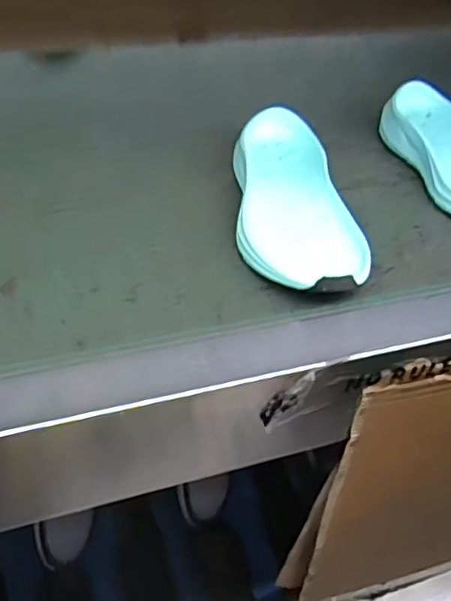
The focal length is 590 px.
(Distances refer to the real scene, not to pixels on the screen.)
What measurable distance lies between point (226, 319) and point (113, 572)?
470 mm

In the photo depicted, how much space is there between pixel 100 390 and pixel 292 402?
118 mm

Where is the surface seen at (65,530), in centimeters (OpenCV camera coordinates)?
(-19.4, 28.0, 70.1)

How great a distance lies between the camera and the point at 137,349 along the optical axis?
1.135 feet

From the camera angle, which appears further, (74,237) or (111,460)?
(111,460)

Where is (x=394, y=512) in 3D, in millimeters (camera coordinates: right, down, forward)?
(253, 318, 876)

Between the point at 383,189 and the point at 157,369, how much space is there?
0.28m

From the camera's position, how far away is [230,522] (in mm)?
746

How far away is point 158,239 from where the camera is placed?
1.370 feet

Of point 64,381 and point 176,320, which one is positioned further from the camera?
point 176,320

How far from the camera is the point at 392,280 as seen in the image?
0.42 meters

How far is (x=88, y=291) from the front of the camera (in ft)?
1.25

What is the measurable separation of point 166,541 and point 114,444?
5.34 inches

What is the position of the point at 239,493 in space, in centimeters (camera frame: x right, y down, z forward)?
(1.7, 25.3, 76.2)

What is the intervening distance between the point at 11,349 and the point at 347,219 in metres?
0.24

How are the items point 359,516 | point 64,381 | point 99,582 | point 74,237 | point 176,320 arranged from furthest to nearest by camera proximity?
1. point 359,516
2. point 99,582
3. point 74,237
4. point 176,320
5. point 64,381

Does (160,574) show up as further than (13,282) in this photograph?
Yes

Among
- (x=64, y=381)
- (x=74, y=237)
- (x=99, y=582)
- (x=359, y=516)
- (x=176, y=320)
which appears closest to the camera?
(x=64, y=381)

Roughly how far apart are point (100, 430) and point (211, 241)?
16.05 inches

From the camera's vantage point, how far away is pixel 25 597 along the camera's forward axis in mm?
657

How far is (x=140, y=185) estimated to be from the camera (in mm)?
470

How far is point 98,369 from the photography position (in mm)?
330

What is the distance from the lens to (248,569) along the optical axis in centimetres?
72.3
